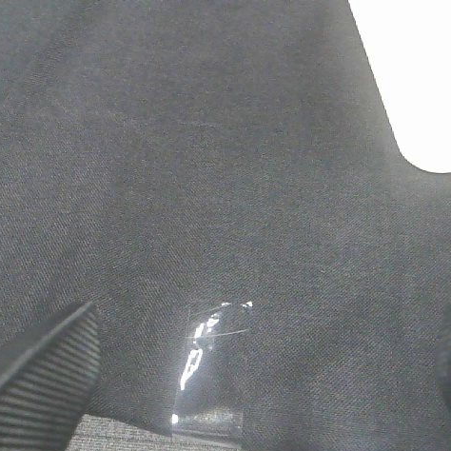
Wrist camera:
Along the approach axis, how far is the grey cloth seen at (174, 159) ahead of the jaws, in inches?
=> Roughly 12.2 in.
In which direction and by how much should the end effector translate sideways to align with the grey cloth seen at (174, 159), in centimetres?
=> 7.7 cm left.
